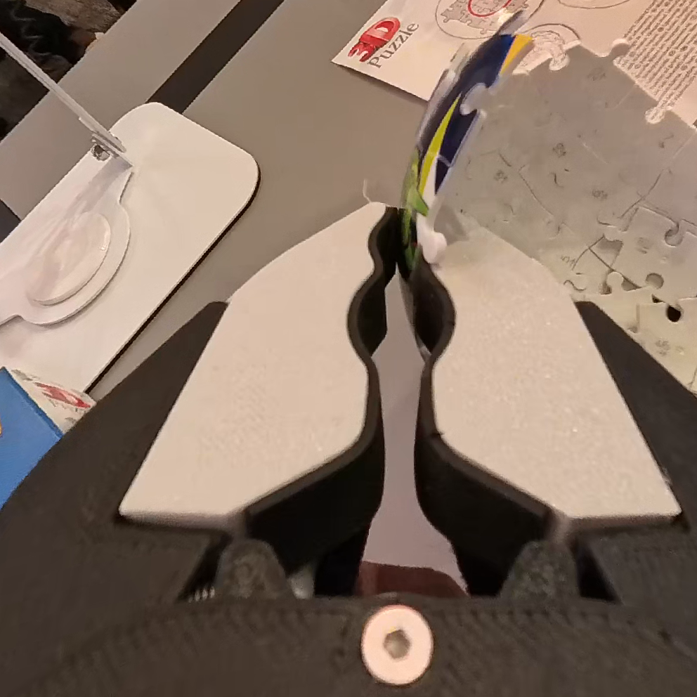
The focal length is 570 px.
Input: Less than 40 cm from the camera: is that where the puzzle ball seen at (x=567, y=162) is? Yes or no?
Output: yes
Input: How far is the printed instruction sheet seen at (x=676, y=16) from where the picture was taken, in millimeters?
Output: It's 230 mm away.
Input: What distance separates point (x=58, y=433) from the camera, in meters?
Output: It's roughly 0.241 m from the lens.
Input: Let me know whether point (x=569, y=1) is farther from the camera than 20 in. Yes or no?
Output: no
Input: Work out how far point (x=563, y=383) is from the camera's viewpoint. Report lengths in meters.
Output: Roughly 0.078 m.
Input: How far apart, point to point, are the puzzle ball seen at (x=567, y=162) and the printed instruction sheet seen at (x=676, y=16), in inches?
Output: Straight line: 5.5 in.
